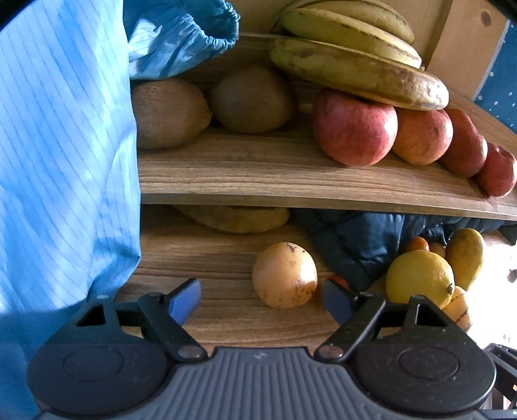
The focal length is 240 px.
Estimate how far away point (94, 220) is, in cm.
10.1
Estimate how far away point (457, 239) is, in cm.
18.3
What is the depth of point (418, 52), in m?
0.15
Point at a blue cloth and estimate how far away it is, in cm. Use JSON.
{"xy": [70, 191], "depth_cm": 8.5}
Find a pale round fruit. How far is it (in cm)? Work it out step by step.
Position in the image: (284, 276)
Edge pixels: (280, 242), (288, 307)
Apparent size = sqrt((288 - 280)^2 + (307 - 242)^2) = 65 px
Physical size ≈ 4.5 cm
Depth = focal length * physical size / apparent size = 240 * 4.5 / 65 = 16.6 cm
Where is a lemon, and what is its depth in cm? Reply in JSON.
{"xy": [464, 257], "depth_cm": 16.7}
